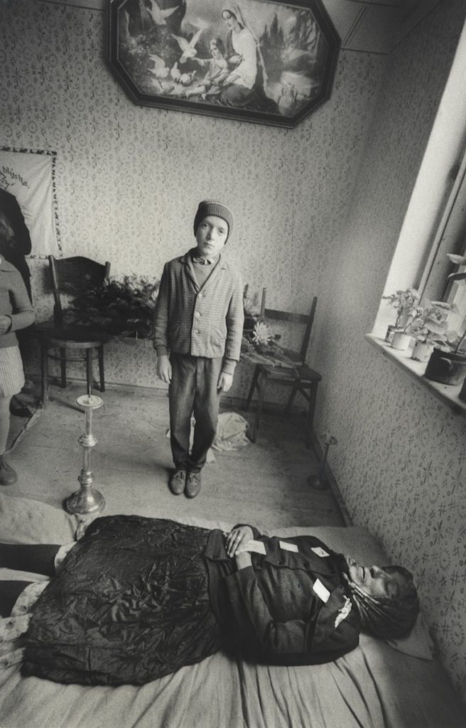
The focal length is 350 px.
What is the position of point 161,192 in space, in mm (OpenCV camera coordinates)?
(-606, -1457, 3010)

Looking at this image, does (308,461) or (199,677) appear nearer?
(199,677)

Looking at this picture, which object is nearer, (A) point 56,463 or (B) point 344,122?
(A) point 56,463

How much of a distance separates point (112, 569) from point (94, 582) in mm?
69

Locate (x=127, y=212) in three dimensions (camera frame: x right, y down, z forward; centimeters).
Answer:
(-91, -131, 306)

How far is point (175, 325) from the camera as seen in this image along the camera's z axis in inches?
79.1

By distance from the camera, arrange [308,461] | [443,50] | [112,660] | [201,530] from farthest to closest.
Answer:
[308,461] > [443,50] > [201,530] > [112,660]

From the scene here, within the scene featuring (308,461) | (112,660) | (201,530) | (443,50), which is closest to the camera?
(112,660)

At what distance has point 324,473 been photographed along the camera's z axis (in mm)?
2523

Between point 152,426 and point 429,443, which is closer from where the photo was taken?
point 429,443

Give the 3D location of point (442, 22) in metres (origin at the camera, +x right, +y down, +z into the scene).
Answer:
(1.16, -1.88, 1.95)

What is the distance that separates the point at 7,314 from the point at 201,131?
2114mm

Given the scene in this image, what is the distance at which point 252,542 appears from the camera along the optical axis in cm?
141

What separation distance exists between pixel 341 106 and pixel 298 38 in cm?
56

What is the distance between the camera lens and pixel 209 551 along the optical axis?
53.2 inches

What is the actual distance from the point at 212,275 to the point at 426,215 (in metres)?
1.25

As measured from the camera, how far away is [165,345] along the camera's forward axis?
6.68 feet

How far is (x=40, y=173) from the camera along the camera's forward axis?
9.64 feet

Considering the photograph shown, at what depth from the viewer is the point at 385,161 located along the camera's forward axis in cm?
245

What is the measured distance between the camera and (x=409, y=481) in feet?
5.46

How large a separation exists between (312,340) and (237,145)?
1.79 metres

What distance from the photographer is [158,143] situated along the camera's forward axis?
2.89 metres

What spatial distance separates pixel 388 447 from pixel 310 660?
3.45ft
